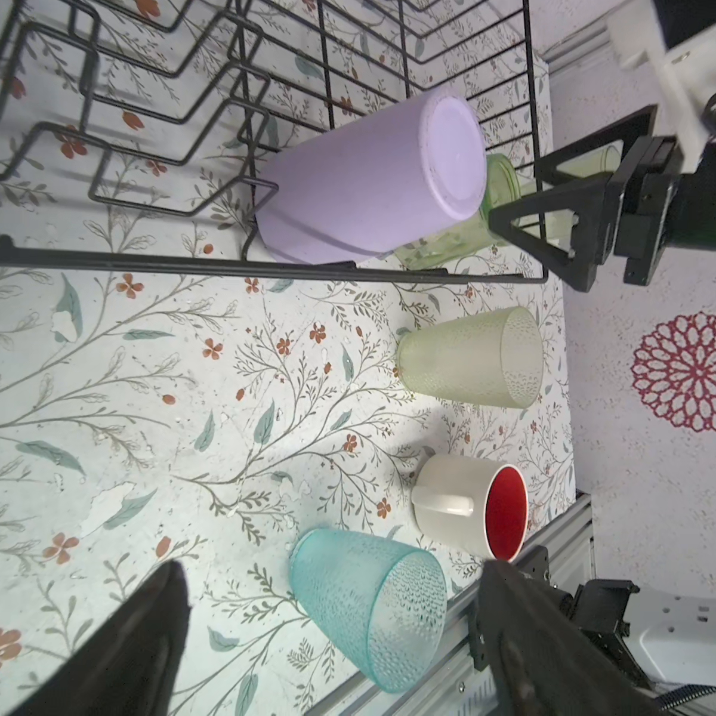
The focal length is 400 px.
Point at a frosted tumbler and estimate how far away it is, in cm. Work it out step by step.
Position in the image: (367, 583)
Edge pixels: (329, 639), (419, 549)
Size in the image = √((419 − 329)² + (639 − 549)²) = 127 px
True size ≈ 7.7 cm
Depth = focal length × true size / size in the image = 400 × 7.7 / 127 = 24.3 cm
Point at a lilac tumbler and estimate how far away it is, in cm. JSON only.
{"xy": [386, 180], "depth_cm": 20.2}
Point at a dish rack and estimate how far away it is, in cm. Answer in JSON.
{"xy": [243, 38], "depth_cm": 30.3}
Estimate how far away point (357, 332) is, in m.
0.367
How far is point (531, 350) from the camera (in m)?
0.337
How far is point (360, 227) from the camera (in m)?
0.227
